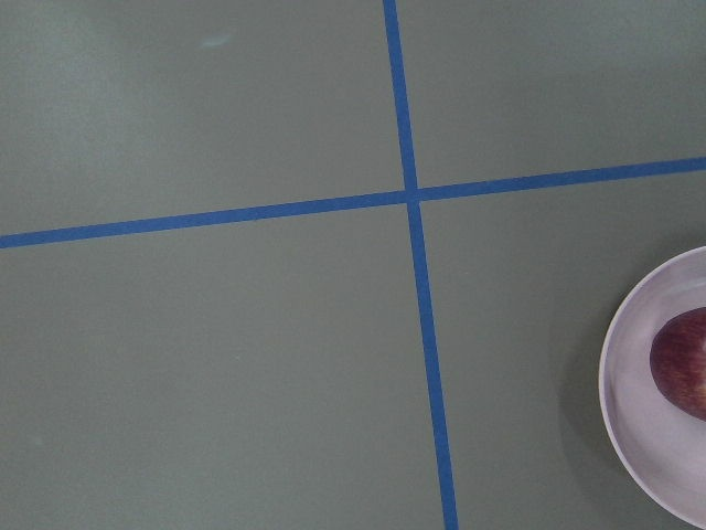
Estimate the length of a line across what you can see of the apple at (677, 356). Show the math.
Physical span ≈ 6.0 cm
Edges: (677, 316), (677, 406)
Span in the image = 406 - 316 = 90 px
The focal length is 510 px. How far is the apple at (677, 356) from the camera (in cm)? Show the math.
Distance from the camera = focal length × physical span / span in the image = 510 × 6.0 / 90 = 34.0 cm
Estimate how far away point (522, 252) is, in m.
0.384
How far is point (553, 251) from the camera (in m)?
0.383
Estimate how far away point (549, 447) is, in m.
0.373
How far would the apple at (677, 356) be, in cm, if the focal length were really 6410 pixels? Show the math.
Distance from the camera = focal length × physical span / span in the image = 6410 × 6.0 / 90 = 427.3 cm
